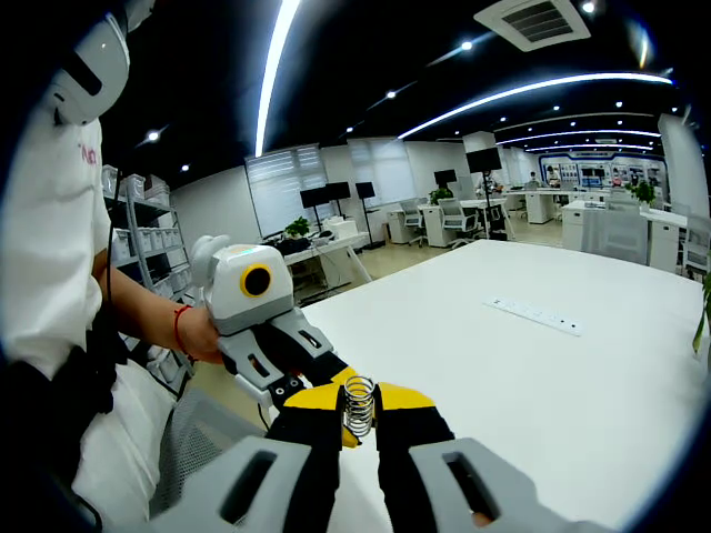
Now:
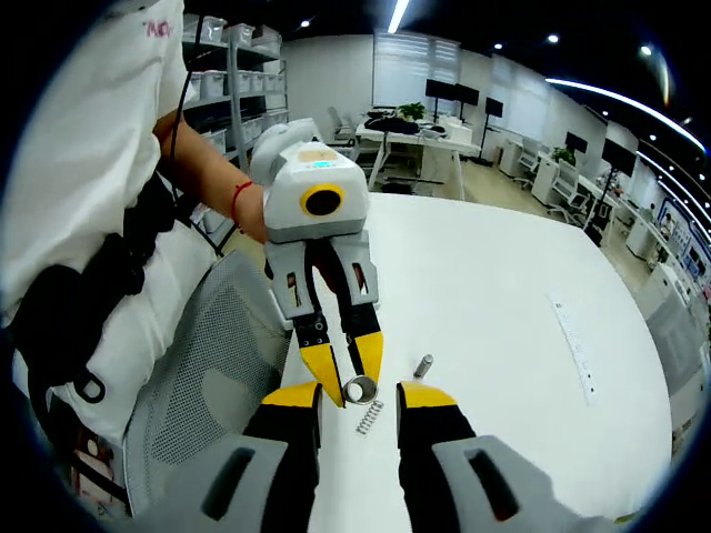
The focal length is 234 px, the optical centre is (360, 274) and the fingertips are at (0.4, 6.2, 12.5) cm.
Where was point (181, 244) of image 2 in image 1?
[140, 380]
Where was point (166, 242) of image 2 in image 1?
[125, 374]
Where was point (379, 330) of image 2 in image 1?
[347, 365]
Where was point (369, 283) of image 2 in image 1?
[319, 339]
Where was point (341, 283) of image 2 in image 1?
[296, 348]
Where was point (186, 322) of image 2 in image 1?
[167, 461]
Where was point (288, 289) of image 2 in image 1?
[253, 367]
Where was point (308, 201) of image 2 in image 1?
[246, 282]
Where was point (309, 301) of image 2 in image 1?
[276, 369]
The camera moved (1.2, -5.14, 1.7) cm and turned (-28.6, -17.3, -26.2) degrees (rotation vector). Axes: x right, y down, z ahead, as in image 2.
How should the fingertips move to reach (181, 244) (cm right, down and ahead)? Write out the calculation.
Same point in image 1: (140, 380)
Lens distortion: too large to triangulate
Estimated depth ≈ 20.4 cm
Right of the camera ≈ -19.9 cm
Down from the camera ≈ -3.4 cm
From the fingertips = (right, down, depth) - fingertips = (-19.9, -3.4, 20.4) - (0.4, 6.2, 12.5) = (-20.3, -9.6, 7.9) cm
Between the fingers? no
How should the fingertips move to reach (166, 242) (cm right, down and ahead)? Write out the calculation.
Same point in image 1: (125, 374)
Lens distortion: too large to triangulate
Estimated depth ≈ 17.8 cm
Right of the camera ≈ -20.0 cm
Down from the camera ≈ -3.3 cm
From the fingertips = (right, down, depth) - fingertips = (-20.0, -3.3, 17.8) - (0.4, 6.2, 12.5) = (-20.4, -9.5, 5.3) cm
Between the fingers? no
